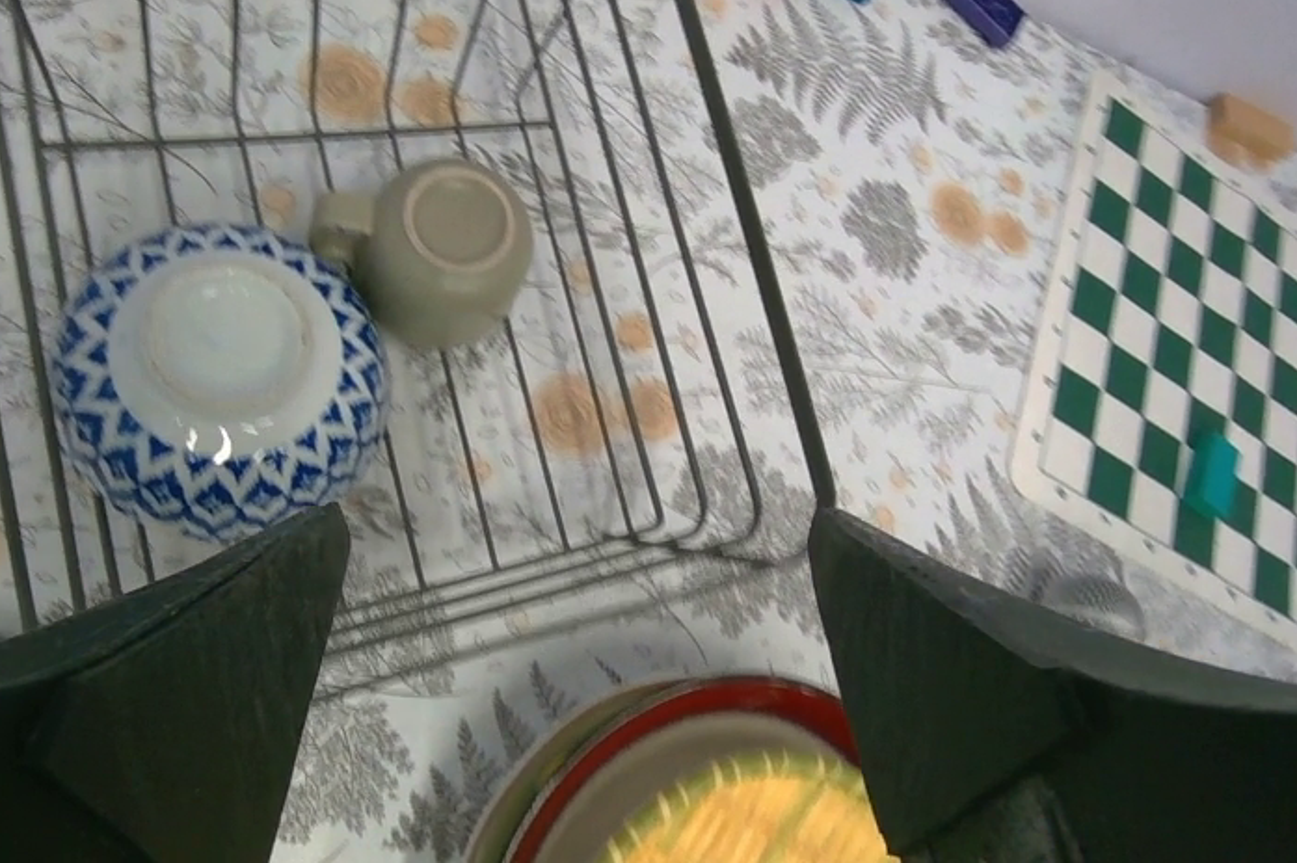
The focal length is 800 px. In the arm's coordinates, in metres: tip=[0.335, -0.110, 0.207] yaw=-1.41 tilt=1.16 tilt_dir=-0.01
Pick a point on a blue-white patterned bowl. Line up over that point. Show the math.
Blue-white patterned bowl: at (220, 359)
Going straight down, the gripper lands at: (402, 581)
Offset right in the picture ≈ -0.071 m
Offset up in the picture ≈ 0.060 m
Picture right, in the arm's axes = (cos(yaw), sin(yaw)) = (cos(-1.41), sin(-1.41)) = (0.160, -0.987)
Picture up, in the arm's axes = (-sin(yaw), cos(yaw)) = (0.987, 0.160)
Move = offset right * picture right + offset up * picture up = -0.071 * (0.160, -0.987) + 0.060 * (0.987, 0.160) = (0.048, 0.080) m
New position = tip + move = (0.335, -0.110) + (0.048, 0.080) = (0.383, -0.030) m
Distance to move = sqrt(0.048^2 + 0.080^2) = 0.093 m
Lined up before the move (within 0.02 m)? 0.093 >= 0.02, so no
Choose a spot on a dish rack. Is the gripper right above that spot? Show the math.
Dish rack: at (105, 105)
Going straight down, the gripper lands at: (402, 581)
Offset right in the picture ≈ -0.133 m
Offset up in the picture ≈ 0.189 m
Picture right, in the arm's axes = (cos(yaw), sin(yaw)) = (cos(-1.41), sin(-1.41)) = (0.160, -0.987)
Picture up, in the arm's axes = (-sin(yaw), cos(yaw)) = (0.987, 0.160)
Move = offset right * picture right + offset up * picture up = -0.133 * (0.160, -0.987) + 0.189 * (0.987, 0.160) = (0.165, 0.162) m
New position = tip + move = (0.335, -0.110) + (0.165, 0.162) = (0.500, 0.052) m
Distance to move = sqrt(0.165^2 + 0.162^2) = 0.231 m
Lined up (within 0.02 m)? 0.231 >= 0.02, so no
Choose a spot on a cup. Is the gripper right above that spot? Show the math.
Cup: at (432, 240)
Going straight down, the gripper lands at: (402, 581)
Offset right in the picture ≈ -0.009 m (as if seen from straight overhead; perspective puts the point's pixel right of the landing spot)
Offset up in the picture ≈ 0.113 m
Picture right, in the arm's axes = (cos(yaw), sin(yaw)) = (cos(-1.41), sin(-1.41)) = (0.160, -0.987)
Picture up, in the arm's axes = (-sin(yaw), cos(yaw)) = (0.987, 0.160)
Move = offset right * picture right + offset up * picture up = -0.009 * (0.160, -0.987) + 0.113 * (0.987, 0.160) = (0.110, 0.027) m
New position = tip + move = (0.335, -0.110) + (0.110, 0.027) = (0.445, -0.083) m
Distance to move = sqrt(0.110^2 + 0.027^2) = 0.113 m
Lined up (within 0.02 m)? 0.113 >= 0.02, so no
